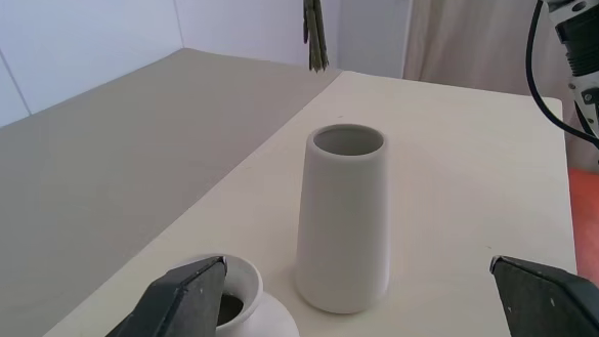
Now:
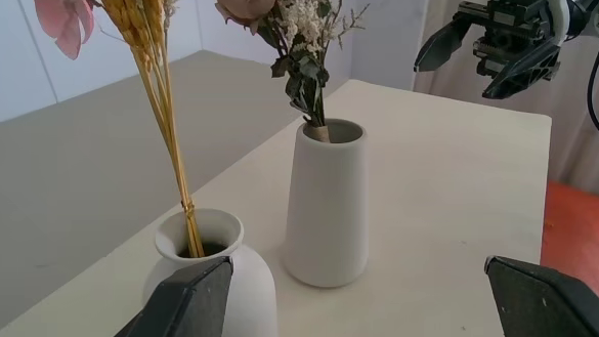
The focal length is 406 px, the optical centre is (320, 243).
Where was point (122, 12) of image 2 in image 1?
moved
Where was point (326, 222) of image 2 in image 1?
[345, 244]
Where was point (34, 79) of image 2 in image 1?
[2, 91]
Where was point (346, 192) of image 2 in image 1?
[368, 209]
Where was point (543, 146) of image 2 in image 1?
[556, 133]
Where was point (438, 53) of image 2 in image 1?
moved
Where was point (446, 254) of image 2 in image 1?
[473, 264]
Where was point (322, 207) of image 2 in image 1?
[340, 228]
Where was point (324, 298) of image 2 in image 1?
[345, 326]
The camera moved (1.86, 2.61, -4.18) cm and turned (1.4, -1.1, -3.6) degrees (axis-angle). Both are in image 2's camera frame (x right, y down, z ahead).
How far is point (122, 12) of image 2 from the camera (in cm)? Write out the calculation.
Match in image 1: it moved, so can't triangulate
Estimated depth ≈ 16.0 cm
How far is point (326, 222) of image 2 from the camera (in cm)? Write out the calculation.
Match in image 1: (345, 244)
Lens distortion: small
Corrected for the turn = (345, 244) rotated by (-1.4, 1.1, 3.6) degrees = (352, 256)
Parallax in y = 256 - 222 = 34 px
Pixels from centre = 256 - 243 = 13 px
Depth = (focal length · move down - pixels from centre · move ahead) / parallax = (406 · 2.61 - 13 · (-4.18)) / 34 = (1059.66 - (-54.34)) / 34 = 1114 / 34 = 32.8 cm
